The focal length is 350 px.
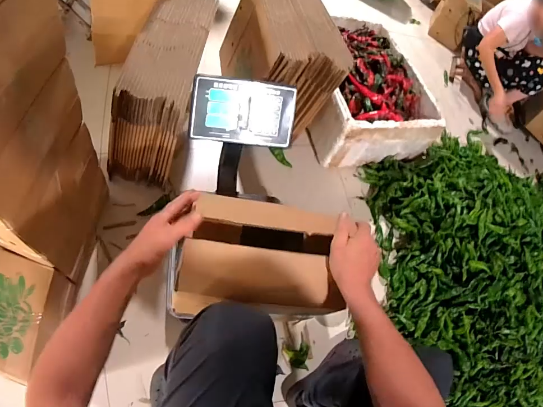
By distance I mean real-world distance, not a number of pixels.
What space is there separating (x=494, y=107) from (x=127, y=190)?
5.258ft

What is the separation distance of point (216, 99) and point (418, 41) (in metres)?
1.57

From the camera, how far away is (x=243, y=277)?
0.53 m

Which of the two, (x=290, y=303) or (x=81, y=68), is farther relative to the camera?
(x=81, y=68)

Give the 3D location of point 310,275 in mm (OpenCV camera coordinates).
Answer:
(63, 114, 538)

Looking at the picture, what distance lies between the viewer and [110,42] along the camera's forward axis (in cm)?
98.9

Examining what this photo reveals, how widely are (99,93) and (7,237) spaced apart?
2.643 feet

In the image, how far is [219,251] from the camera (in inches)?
19.85

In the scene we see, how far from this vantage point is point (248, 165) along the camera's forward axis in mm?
1090

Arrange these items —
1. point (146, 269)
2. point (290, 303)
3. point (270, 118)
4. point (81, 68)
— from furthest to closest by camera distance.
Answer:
point (81, 68) → point (270, 118) → point (290, 303) → point (146, 269)

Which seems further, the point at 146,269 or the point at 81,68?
the point at 81,68

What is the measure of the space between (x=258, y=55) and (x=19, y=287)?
862 millimetres

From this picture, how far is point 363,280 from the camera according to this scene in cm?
51.4

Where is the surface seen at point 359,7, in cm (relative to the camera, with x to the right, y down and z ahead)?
(54.2, -114.2, 174.8)

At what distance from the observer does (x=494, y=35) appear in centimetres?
115.3

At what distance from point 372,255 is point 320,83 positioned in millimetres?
549

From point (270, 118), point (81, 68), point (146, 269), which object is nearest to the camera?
point (146, 269)

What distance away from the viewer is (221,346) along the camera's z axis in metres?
0.43

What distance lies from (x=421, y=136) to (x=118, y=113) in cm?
93.3

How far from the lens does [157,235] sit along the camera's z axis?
47.3 cm

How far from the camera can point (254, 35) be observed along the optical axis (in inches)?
36.88

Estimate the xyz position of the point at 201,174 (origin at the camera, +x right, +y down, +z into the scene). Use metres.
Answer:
(-0.209, -0.086, 1.011)

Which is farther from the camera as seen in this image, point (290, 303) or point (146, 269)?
point (290, 303)
